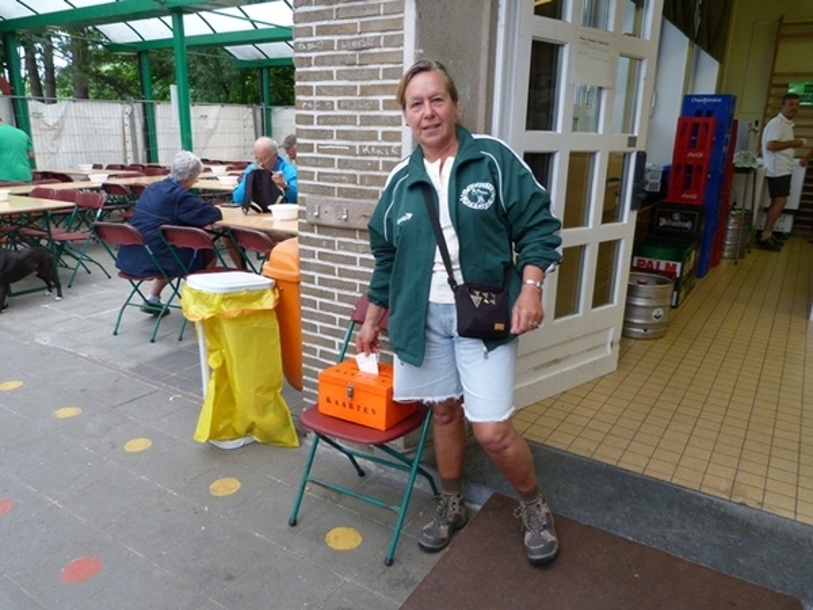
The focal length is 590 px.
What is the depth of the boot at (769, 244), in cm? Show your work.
Edge pixels: (757, 241), (781, 246)
True size ≈ 31.0 cm
Apparent size = √((781 − 757)² + (246 − 241)²) = 25 px
Distance = focal length × true size ÷ apparent size = 590 × 31.0 ÷ 25 = 731.6 cm
